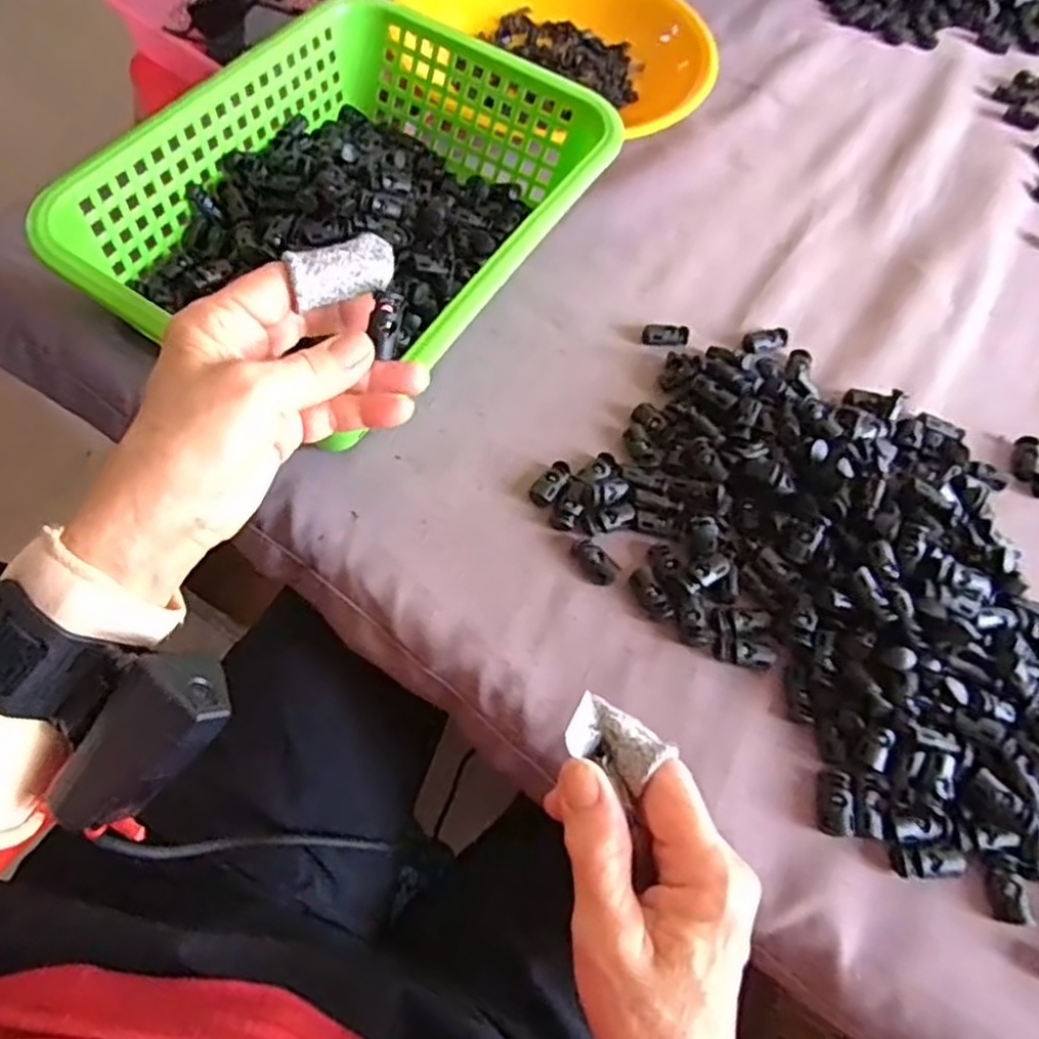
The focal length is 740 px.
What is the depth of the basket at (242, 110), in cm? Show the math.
Endpoints: (39, 192), (587, 188)
True size ≈ 32.8 cm
Size in the image = √((587 - 39)² + (192 - 188)²) = 548 px
Distance from the camera = focal length × true size / size in the image = 740 × 32.8 / 548 = 44.3 cm
